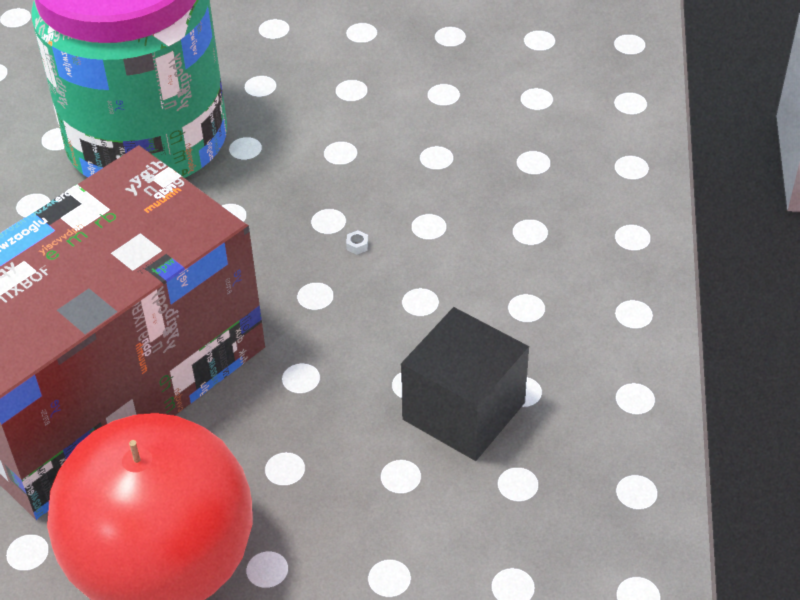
How far back from the lens is the spot at pixel column 54, row 472 in cm? Roughly is fine.
Answer:
About 58 cm
Is the camera closer to the cube located at column 464, row 383 than to the nut located at column 357, row 238?
Answer:
Yes
Which one is closer to the lens, the spot at pixel column 337, row 333 or the spot at pixel column 135, row 484, in this image?
Answer:
The spot at pixel column 135, row 484
